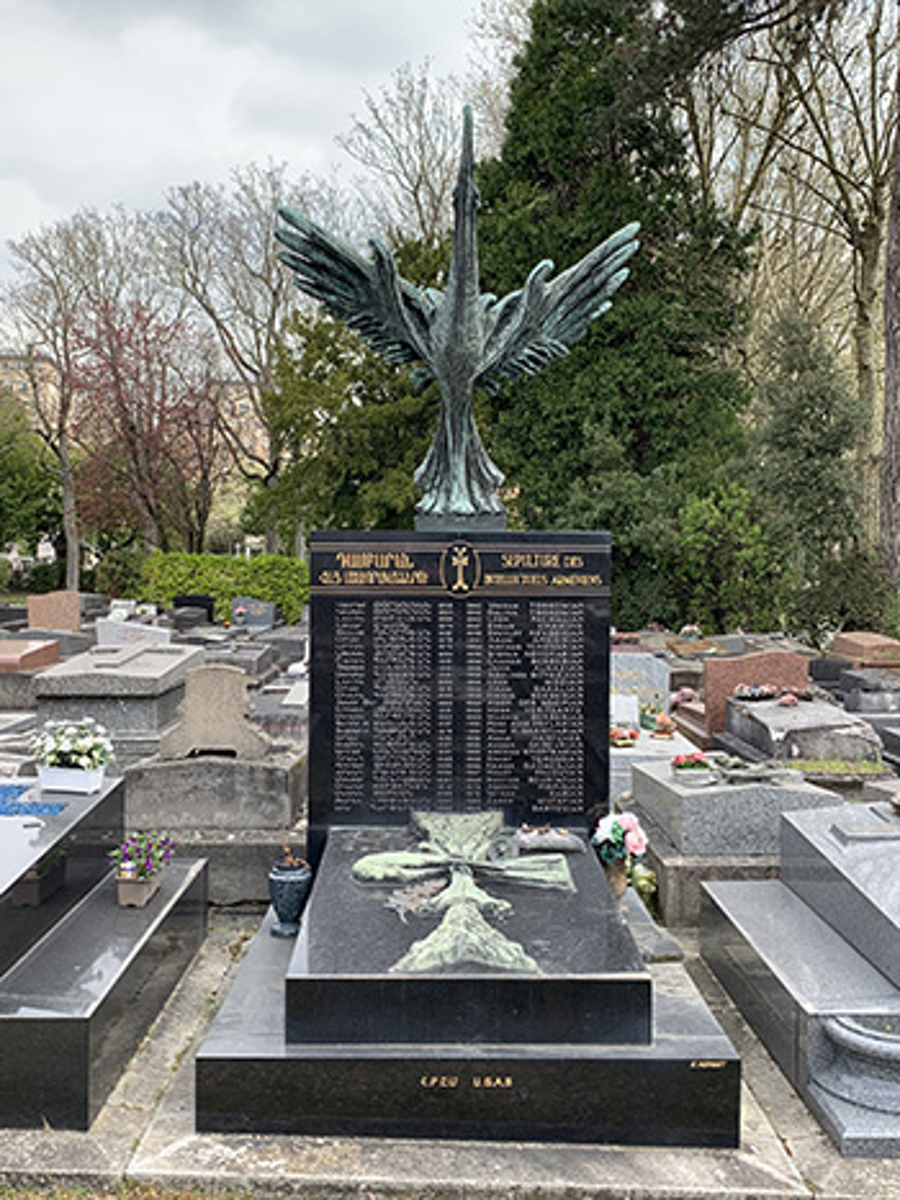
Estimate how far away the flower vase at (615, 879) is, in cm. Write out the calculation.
Opposite edges: (610, 863), (620, 902)
Physical span ≈ 27.6 cm
Span in the image = √((620 - 610)² + (902 - 863)²) = 40 px
Focal length ≈ 990 px
Distance from the camera = focal length · physical span / span in the image = 990 · 27.6 / 40 = 683.1 cm
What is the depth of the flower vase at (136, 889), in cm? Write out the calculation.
Opposite edges: (116, 887), (159, 887)
Physical span ≈ 28.2 cm
Span in the image = 159 - 116 = 43 px
Distance from the camera = focal length · physical span / span in the image = 990 · 28.2 / 43 = 649.3 cm
